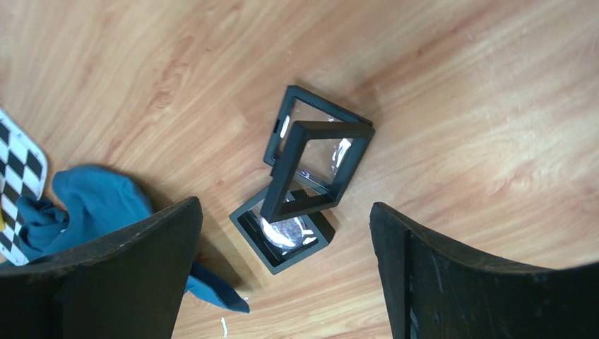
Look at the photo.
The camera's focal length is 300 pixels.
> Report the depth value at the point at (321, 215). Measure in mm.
260 mm.
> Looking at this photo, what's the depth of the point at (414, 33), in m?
0.191 m.
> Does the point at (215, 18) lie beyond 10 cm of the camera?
Yep.
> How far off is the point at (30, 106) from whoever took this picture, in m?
0.392 m.
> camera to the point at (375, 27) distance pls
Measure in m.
0.199 m.
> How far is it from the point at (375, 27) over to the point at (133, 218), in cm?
33.5 cm.
